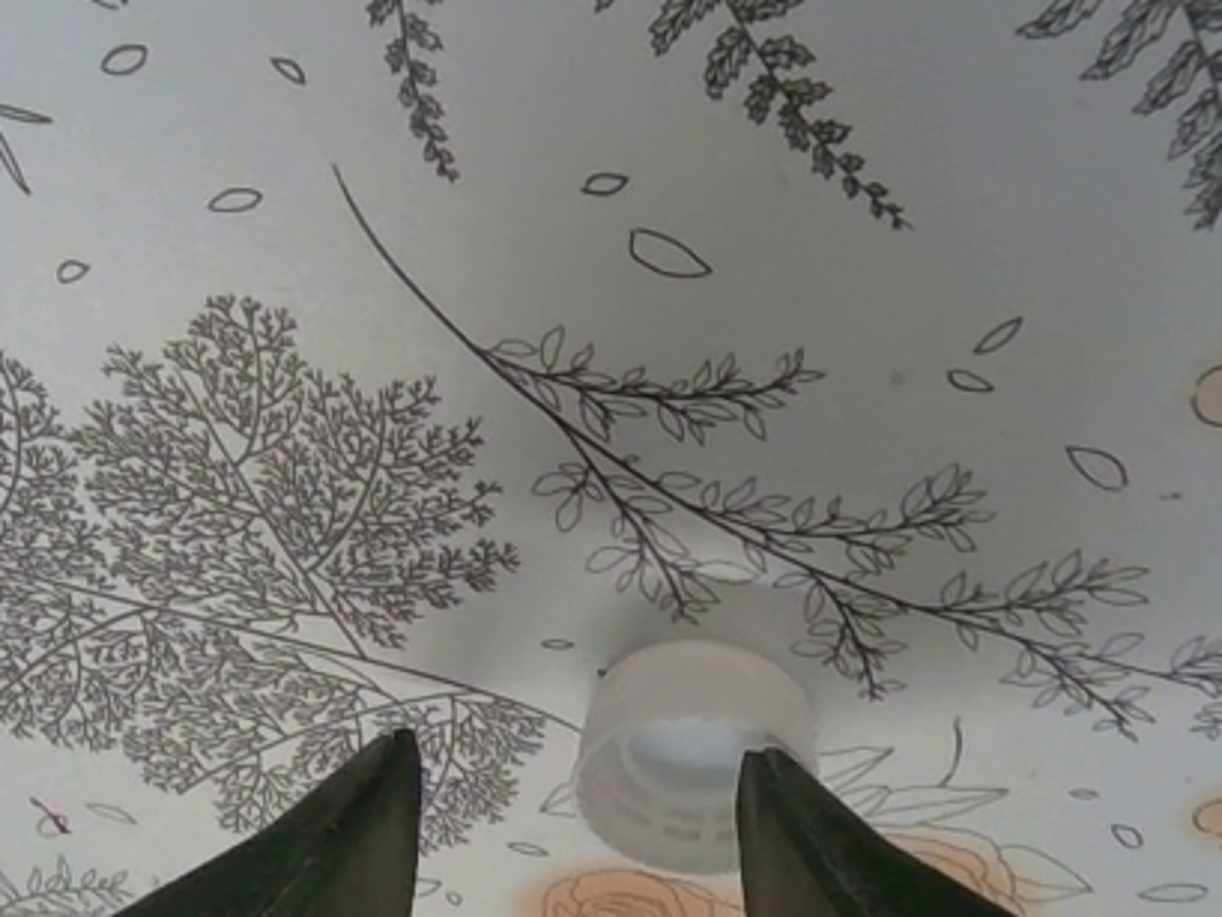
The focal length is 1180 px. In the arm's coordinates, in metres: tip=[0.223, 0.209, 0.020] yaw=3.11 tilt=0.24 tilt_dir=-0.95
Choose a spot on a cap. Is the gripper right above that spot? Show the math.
Cap: pixel (697, 748)
Where the gripper would land: (582, 742)
Offset right in the picture ≈ 0.015 m
Offset up in the picture ≈ 0.000 m
Picture right, in the arm's axes = (cos(yaw), sin(yaw)) = (cos(3.11), sin(3.11)) = (-1.000, 0.032)
Picture up, in the arm's axes = (-sin(yaw), cos(yaw)) = (-0.032, -1.000)
Move = offset right × picture right + offset up × picture up = 0.015 × (-1.000, 0.032) + 0.000 × (-0.032, -1.000) = (-0.015, 0.000) m
New position = tip + move = (0.223, 0.209) + (-0.015, 0.000) = (0.208, 0.209) m
Distance to move = √((-0.015)² + 0.000²) = 0.015 m
Lined up (within 0.02 m)? 0.015 < 0.02, so yes
